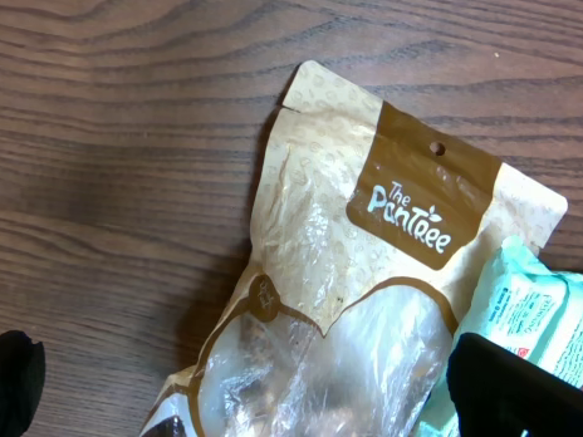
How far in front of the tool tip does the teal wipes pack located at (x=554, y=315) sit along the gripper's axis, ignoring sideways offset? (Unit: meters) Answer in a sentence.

Only counting the approach direction, the teal wipes pack located at (x=554, y=315) is forward of the fingertip plane by 0.073 m.

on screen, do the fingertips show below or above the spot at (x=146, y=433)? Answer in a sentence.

The fingertips appear above the spot at (x=146, y=433) in the image.

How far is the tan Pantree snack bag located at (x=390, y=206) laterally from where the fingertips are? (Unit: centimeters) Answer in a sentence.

The side-to-side move that centers the gripper on the tan Pantree snack bag located at (x=390, y=206) is 7.1 cm to the right.

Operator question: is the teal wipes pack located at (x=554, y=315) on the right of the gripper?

Yes

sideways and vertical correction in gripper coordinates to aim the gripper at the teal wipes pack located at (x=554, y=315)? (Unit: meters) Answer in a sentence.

The alignment correction needed for the teal wipes pack located at (x=554, y=315) in the gripper's frame is 0.146 m to the right and 0.050 m down.

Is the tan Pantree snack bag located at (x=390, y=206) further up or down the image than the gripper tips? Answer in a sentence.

In the image, the tan Pantree snack bag located at (x=390, y=206) appears further up.

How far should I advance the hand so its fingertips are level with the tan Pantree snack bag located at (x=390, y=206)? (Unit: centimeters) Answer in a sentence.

Along the gripper's pointing direction, the tan Pantree snack bag located at (x=390, y=206) lies ahead of the fingertips by 9.4 cm.

